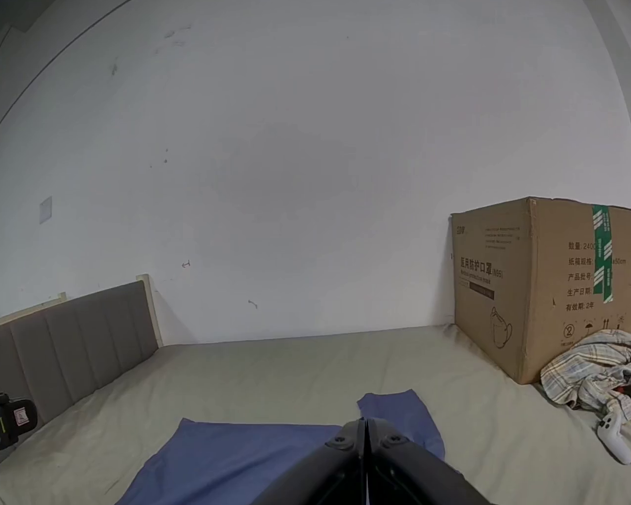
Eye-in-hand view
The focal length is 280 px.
Could you check which is nearer to the camera, the spot at pixel <154, 210> or the spot at pixel <565, 273>?
[A] the spot at pixel <154, 210>
[B] the spot at pixel <565, 273>
Answer: [B]
Can you tell if the spot at pixel <295, 336> is more than 70 centimeters away from the camera?
[A] Yes
[B] No
Answer: [A]
Need depth of the spot at pixel <298, 307> from the camera.
[A] 68 centimeters
[B] 123 centimeters
[C] 38 centimeters
Answer: [B]
Tell me how far into the scene the spot at pixel <142, 237> sits, measured from the camera.
[A] 135 centimeters
[B] 272 centimeters
Answer: [A]
Let me know the depth of the spot at pixel <302, 188>.
[A] 232 centimeters
[B] 33 centimeters
[C] 121 centimeters
[D] 63 centimeters
Answer: [C]
what is distance between the spot at pixel <298, 307> and the spot at pixel <302, 188>
[A] 52 centimeters
[B] 114 centimeters
Answer: [A]
Let me know the depth of the spot at pixel <350, 204>.
[A] 118 centimeters
[B] 248 centimeters
[C] 521 centimeters
Answer: [A]
